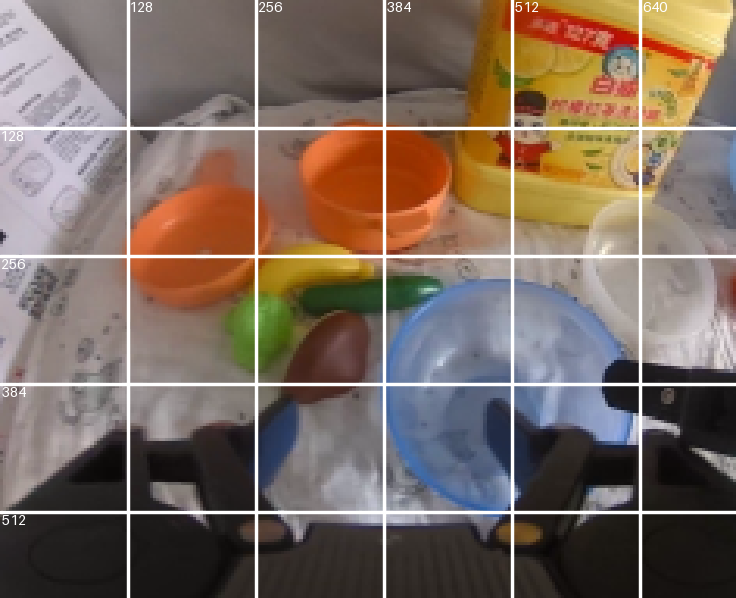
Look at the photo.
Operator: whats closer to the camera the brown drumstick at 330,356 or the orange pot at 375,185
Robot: The brown drumstick.
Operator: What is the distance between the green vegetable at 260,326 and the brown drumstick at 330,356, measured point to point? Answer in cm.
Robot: 3.6 cm.
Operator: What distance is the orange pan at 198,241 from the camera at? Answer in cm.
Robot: 26.3 cm.
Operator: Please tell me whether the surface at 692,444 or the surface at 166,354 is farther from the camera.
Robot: The surface at 166,354.
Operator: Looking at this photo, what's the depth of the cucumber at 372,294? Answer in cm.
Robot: 23.0 cm.
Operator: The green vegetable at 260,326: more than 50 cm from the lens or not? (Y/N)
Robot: N.
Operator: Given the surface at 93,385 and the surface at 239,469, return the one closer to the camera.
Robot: The surface at 239,469.
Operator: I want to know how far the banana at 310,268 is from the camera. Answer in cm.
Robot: 23.0 cm.
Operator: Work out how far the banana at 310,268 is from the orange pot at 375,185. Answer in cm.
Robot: 8.7 cm.
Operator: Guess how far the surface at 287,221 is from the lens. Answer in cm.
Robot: 27.3 cm.
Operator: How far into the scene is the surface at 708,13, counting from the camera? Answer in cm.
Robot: 14.2 cm.
